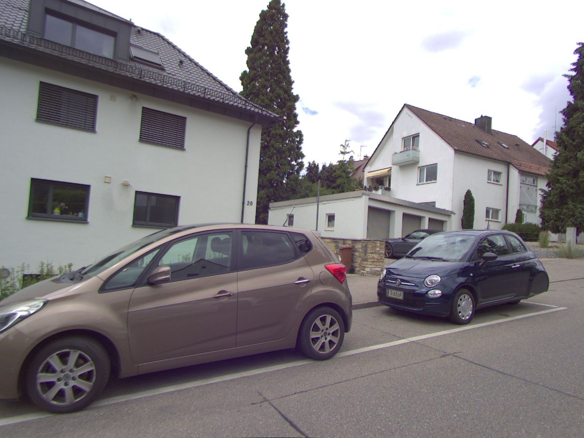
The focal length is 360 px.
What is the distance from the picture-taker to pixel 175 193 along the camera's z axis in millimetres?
12658

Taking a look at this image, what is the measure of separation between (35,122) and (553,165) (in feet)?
91.5

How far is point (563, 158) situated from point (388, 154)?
12.6 meters

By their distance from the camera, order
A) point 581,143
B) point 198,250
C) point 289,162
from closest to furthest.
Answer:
1. point 198,250
2. point 581,143
3. point 289,162

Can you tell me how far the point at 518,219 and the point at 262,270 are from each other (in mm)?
29528

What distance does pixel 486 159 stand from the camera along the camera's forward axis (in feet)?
90.6

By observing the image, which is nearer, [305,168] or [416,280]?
[416,280]

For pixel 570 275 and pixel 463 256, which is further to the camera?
pixel 570 275

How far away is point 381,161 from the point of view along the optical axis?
33.0m

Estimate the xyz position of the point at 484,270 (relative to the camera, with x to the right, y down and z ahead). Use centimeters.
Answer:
(329, 85, 628)

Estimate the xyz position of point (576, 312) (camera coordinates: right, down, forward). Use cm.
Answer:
(510, 161, 660)

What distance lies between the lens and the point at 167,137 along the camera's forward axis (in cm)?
1257

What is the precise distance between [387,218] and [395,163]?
538 inches

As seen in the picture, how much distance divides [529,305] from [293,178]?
2936 centimetres

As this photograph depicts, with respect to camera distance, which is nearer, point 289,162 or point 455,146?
point 455,146

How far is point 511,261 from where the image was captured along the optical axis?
676 cm

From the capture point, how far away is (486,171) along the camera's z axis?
2783 cm

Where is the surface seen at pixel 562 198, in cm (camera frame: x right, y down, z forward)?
(1683, -121, 2293)

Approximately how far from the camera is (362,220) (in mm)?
16152

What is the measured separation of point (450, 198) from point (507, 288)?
2064 cm

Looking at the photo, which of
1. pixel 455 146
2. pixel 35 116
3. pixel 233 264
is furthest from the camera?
pixel 455 146

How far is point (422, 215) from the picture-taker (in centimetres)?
2042

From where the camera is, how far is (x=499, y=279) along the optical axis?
21.4 feet
